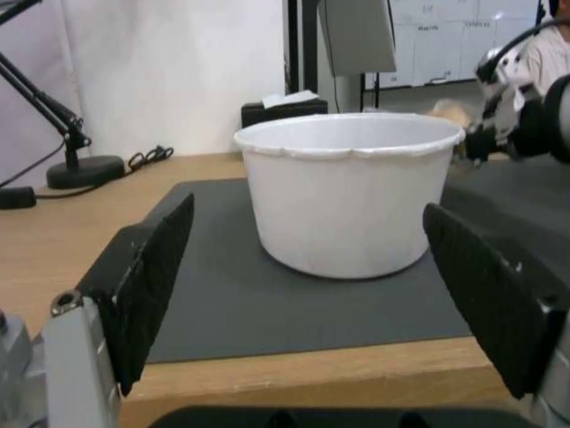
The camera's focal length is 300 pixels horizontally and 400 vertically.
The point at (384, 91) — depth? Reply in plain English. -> In this image, the depth of the point at (384, 91) is roughly 287.3 cm.
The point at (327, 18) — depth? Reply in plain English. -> In this image, the depth of the point at (327, 18) is roughly 179.7 cm.
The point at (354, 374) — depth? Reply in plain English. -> In this image, the depth of the point at (354, 374) is roughly 19.8 cm.
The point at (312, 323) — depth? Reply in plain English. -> In this image, the depth of the point at (312, 323) is roughly 23.0 cm.
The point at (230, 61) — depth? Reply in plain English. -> In this image, the depth of the point at (230, 61) is roughly 74.5 cm.
